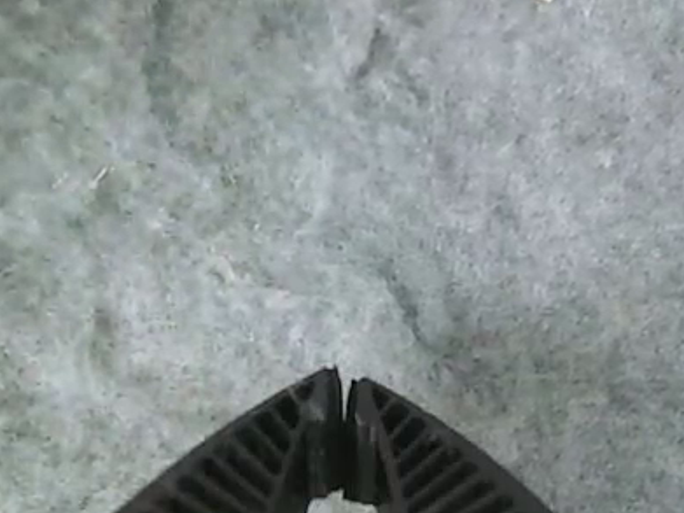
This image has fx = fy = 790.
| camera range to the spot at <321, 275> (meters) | 0.16 |
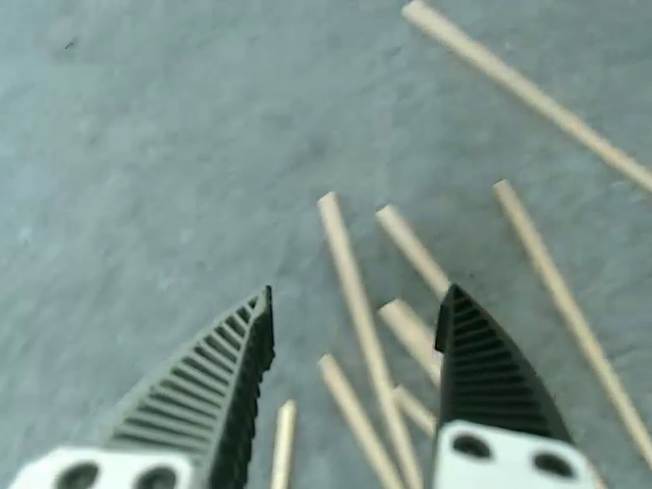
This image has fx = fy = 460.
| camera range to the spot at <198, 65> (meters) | 0.24 |
